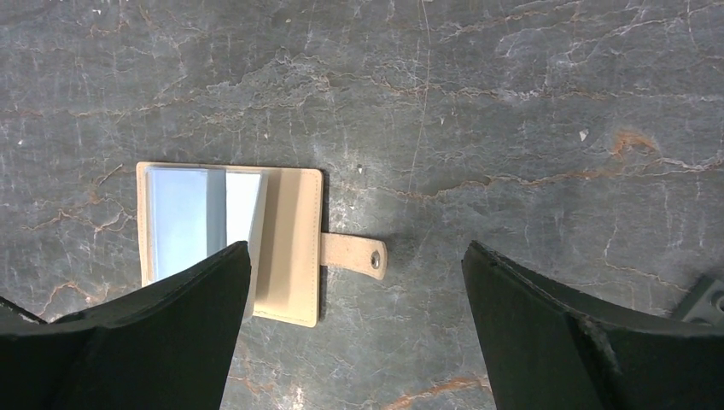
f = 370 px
what's the side-to-side gap from the fingers to the wallet
I need it in mm. Reply in plain English.
Around 40 millimetres left.

What's the approach-axis offset to the wallet from the fingertips? I need it in mm. Reply in plain English.
The wallet: 50 millimetres.

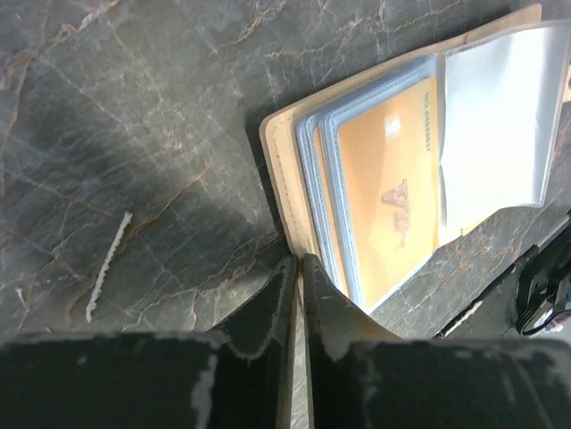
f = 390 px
what's the side-to-side gap from the fingers to the orange-gold VIP credit card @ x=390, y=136
I need it in mm. Reply in plain English.
Around 35 millimetres right.

What's the approach-axis offset to the orange-gold VIP credit card from the fingertips? I need it in mm. Reply in plain English.
The orange-gold VIP credit card: 33 millimetres.

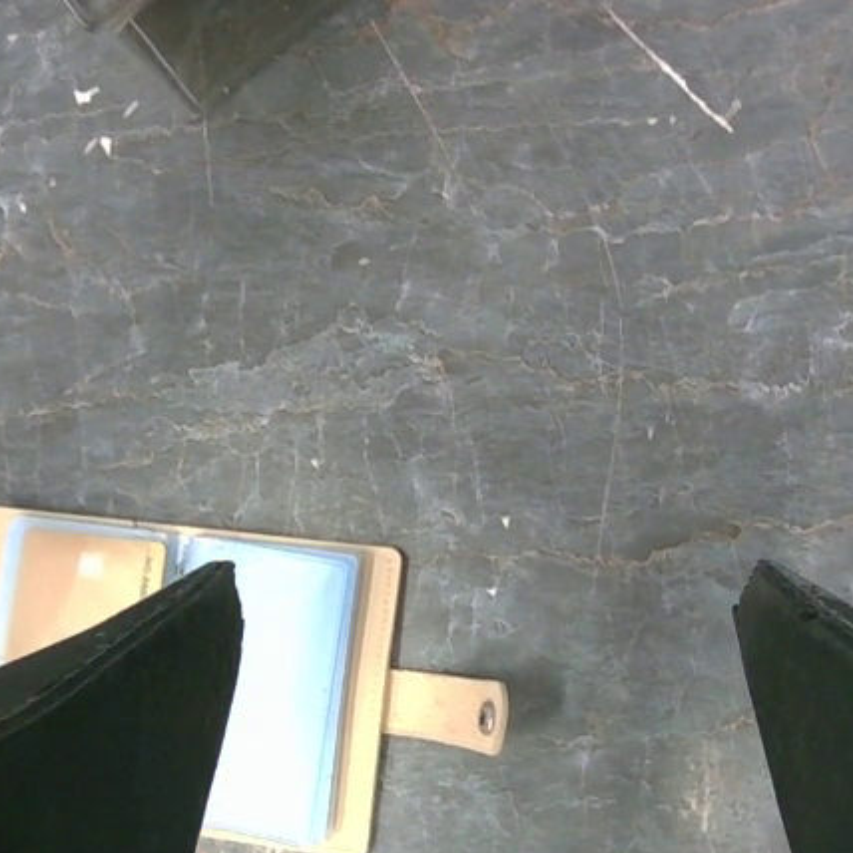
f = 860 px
what's the side-to-side gap from the fingers to the gold card @ x=88, y=576
I need it in mm. Reply in plain English.
Around 144 millimetres left.

What's the approach-axis offset to the gold card @ x=88, y=576 from the fingertips? I need it in mm. Reply in plain English.
The gold card @ x=88, y=576: 85 millimetres.

